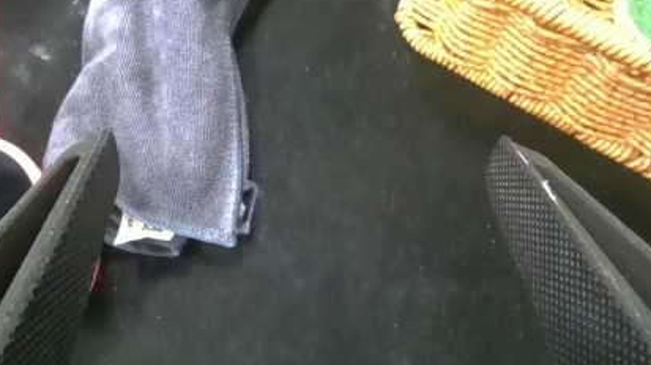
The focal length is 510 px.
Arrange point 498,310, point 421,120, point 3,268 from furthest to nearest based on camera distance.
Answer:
point 421,120 > point 498,310 > point 3,268

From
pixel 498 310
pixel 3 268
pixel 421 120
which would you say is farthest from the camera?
pixel 421 120

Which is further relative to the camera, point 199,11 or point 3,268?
point 199,11

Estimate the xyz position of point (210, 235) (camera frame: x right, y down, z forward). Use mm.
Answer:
(-51, 23, 222)

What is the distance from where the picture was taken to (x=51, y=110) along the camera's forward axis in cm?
25.8

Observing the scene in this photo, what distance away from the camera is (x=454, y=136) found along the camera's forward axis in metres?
0.244

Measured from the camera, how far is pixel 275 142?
0.247 m

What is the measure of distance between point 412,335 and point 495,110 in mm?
109

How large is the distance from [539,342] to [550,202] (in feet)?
0.436

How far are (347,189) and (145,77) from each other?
0.108m

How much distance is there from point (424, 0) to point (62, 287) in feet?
0.659

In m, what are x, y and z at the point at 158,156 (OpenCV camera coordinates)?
(-0.074, -0.012, 0.221)

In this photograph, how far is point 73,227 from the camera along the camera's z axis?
0.297 ft

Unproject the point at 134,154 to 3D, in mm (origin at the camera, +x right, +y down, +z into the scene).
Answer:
(-85, -12, 220)

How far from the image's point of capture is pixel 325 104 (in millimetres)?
252

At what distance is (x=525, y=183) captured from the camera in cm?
11.5

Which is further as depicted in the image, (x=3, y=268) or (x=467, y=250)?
(x=467, y=250)

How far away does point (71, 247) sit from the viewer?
0.090 meters

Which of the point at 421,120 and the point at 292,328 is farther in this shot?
the point at 421,120

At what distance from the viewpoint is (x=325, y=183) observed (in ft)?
0.788

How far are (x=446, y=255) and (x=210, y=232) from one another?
103 mm

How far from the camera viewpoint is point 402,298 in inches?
8.82

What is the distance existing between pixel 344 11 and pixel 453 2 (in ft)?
0.214
